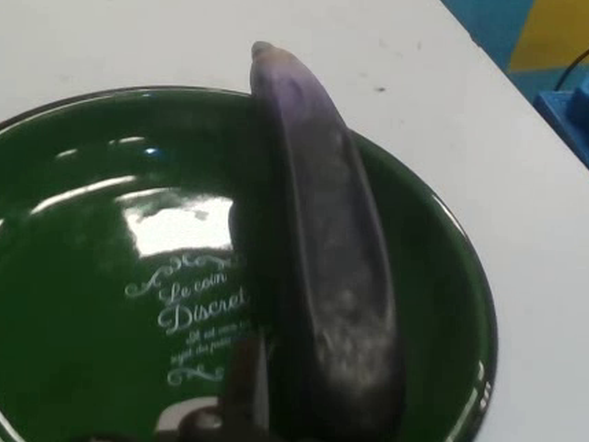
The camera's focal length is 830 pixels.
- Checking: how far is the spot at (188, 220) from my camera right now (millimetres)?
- 363 millimetres.
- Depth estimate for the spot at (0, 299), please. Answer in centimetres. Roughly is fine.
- 32 centimetres.
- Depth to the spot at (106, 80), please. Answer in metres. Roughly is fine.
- 0.43 metres.
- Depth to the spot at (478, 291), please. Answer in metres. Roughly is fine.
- 0.32 metres.
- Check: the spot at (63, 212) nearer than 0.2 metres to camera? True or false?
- False.
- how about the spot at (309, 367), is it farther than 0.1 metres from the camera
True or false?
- True.
